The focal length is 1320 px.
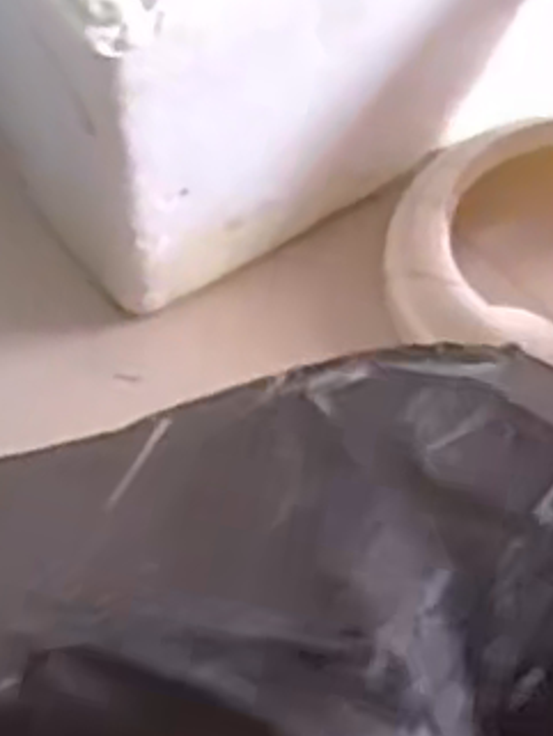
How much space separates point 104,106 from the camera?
2.168 ft

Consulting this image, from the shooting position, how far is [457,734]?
0.273m

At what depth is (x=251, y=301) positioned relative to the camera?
83.3cm

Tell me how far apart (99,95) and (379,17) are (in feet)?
0.584

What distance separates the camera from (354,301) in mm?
824

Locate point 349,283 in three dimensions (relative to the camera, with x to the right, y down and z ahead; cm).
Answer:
(4.6, -5.4, 83.3)

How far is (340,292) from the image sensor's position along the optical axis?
0.830 metres

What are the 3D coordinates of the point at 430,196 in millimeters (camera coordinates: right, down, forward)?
(96, -108, 828)

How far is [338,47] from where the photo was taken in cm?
73.7

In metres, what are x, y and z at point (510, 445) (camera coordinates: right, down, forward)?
(0.061, 0.020, 0.347)

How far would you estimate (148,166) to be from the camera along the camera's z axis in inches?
27.92

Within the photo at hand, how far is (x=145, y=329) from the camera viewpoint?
2.698 feet

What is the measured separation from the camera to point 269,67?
0.716 metres

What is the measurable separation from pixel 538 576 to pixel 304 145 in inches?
19.58

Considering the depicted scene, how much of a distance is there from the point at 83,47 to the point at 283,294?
239 millimetres

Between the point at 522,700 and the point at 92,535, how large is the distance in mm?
122
